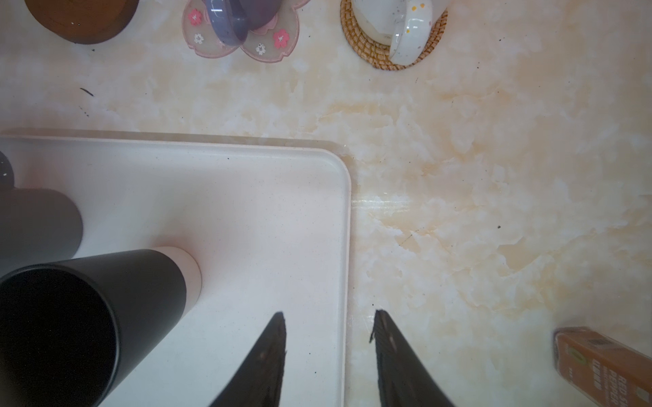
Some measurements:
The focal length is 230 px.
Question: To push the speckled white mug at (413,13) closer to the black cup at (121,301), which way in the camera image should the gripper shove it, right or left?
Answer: left

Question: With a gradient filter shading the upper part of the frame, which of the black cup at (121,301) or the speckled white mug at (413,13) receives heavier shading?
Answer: the speckled white mug

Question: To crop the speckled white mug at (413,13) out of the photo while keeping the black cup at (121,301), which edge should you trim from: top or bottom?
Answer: top

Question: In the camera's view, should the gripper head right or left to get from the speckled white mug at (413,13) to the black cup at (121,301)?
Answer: left

